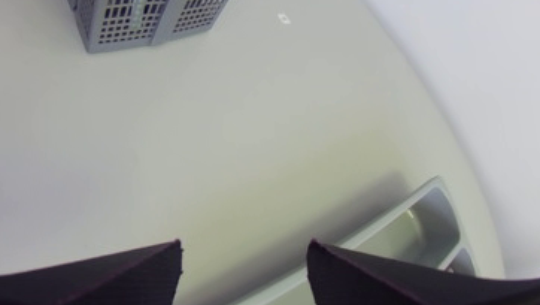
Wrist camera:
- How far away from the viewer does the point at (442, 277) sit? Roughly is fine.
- Roughly 0.06 metres
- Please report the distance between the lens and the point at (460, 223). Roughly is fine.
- Roughly 0.36 metres
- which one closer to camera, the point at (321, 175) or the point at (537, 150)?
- The point at (321, 175)
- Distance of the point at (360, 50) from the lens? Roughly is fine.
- Roughly 0.51 metres
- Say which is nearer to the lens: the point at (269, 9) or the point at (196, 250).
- The point at (196, 250)
